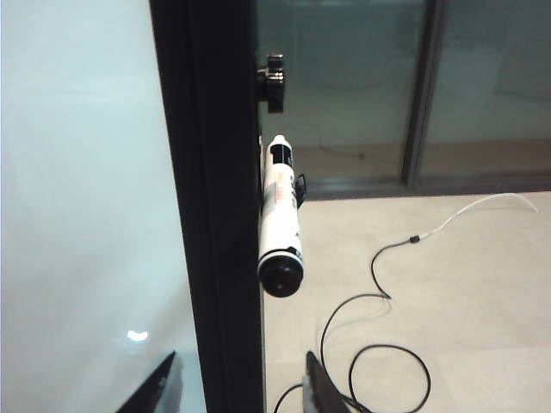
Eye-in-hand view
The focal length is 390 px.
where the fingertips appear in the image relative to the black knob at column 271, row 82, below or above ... Below.
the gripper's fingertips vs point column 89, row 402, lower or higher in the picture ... Higher.
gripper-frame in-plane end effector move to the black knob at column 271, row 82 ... 0.4cm right; 4.5cm up.
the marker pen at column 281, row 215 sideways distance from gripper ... 0.8cm right.
